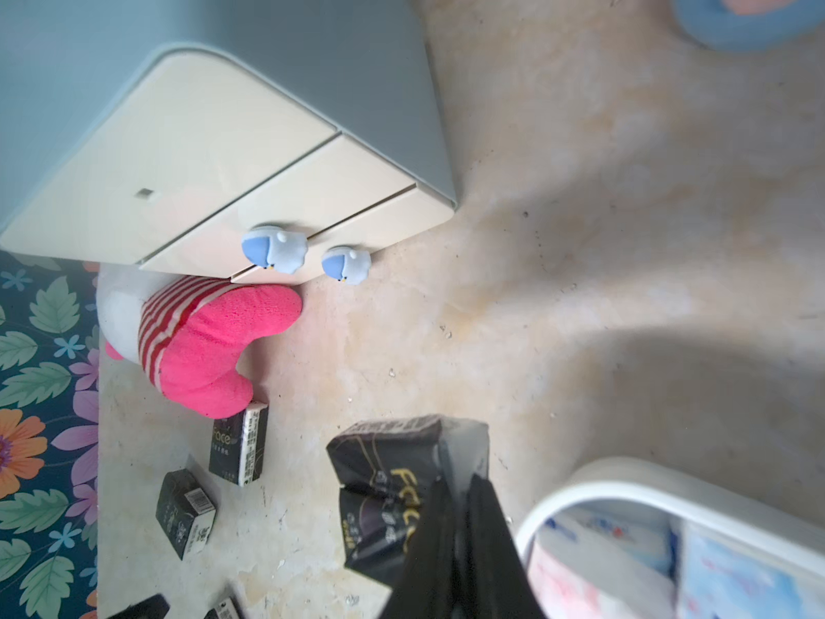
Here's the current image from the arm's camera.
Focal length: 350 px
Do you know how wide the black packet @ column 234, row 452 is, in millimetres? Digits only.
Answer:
46
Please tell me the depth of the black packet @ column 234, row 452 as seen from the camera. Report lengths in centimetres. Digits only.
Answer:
29.5
